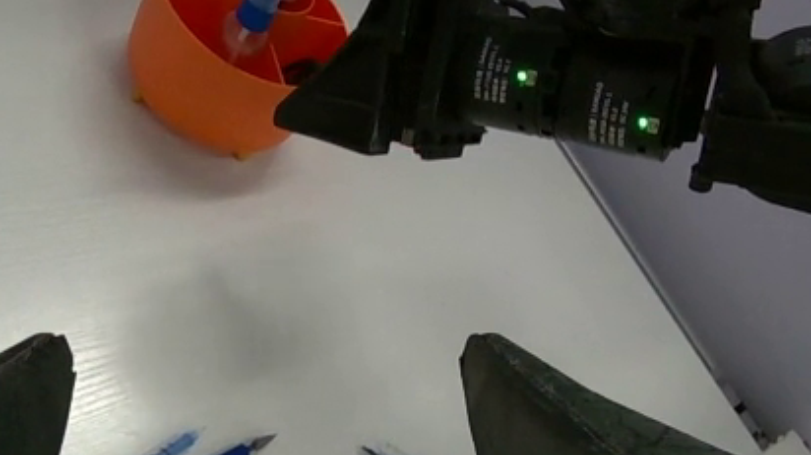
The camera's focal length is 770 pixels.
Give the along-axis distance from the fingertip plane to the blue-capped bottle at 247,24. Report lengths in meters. Still 0.335 meters.
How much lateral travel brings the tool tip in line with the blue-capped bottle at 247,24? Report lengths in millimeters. Approximately 23 millimeters to the left.
